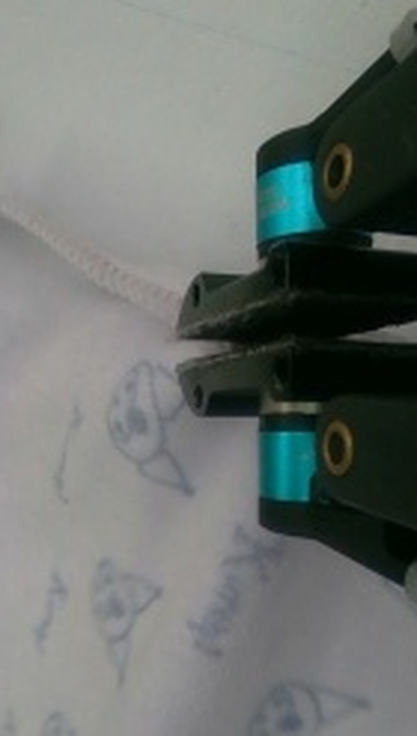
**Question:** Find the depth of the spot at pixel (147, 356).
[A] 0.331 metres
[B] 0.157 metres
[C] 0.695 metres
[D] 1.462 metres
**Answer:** B

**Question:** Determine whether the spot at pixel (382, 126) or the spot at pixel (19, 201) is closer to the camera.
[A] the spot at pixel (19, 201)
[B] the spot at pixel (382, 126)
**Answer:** B

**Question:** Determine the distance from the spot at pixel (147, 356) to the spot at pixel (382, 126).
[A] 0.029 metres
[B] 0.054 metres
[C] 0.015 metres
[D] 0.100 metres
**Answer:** D

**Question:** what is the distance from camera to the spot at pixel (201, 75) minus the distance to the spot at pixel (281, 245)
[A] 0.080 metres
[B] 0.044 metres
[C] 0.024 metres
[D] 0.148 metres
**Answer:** A

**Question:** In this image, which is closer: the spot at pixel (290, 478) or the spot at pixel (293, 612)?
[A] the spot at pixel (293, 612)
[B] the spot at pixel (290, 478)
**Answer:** B

